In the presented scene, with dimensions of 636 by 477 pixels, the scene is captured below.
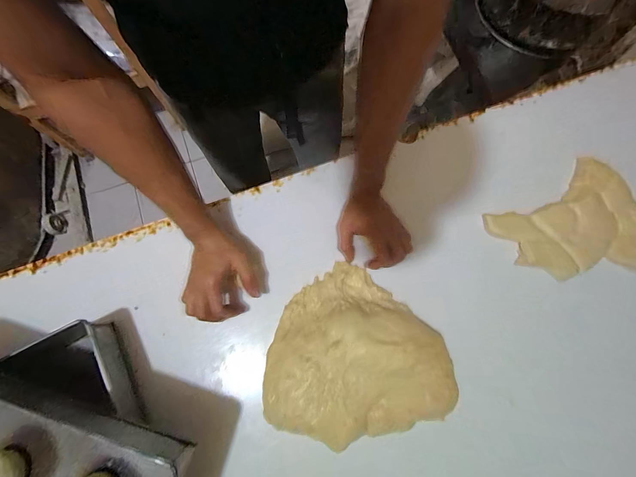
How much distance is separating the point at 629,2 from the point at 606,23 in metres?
0.039

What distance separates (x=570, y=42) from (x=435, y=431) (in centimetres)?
117.3

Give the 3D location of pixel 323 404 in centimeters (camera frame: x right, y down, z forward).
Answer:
(0.7, 23.0, 37.5)

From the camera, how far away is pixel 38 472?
0.330 meters

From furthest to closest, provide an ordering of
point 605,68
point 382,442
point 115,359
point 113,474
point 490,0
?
point 382,442 → point 490,0 → point 605,68 → point 115,359 → point 113,474

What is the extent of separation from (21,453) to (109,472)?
11.1cm

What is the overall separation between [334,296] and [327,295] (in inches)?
0.44

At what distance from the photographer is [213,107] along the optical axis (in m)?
0.551

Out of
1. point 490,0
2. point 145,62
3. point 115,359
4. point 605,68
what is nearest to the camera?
point 115,359

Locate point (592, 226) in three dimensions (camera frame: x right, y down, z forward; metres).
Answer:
(0.470, -0.021, 0.464)

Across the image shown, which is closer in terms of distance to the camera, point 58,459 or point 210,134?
point 58,459

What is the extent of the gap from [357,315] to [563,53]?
2.468 ft

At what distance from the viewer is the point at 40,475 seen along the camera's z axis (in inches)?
12.98

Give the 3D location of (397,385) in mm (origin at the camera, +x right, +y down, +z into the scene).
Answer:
(113, 209, 383)

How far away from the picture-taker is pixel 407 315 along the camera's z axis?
41.9cm

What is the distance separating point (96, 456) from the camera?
0.333 meters

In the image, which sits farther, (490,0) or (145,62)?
(490,0)

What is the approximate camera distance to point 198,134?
56.3cm

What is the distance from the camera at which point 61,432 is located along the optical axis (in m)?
0.345

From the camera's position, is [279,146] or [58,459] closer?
[58,459]

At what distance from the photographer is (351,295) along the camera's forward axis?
17.59 inches

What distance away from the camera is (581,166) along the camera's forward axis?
0.511 meters

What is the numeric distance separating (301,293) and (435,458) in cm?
88.7
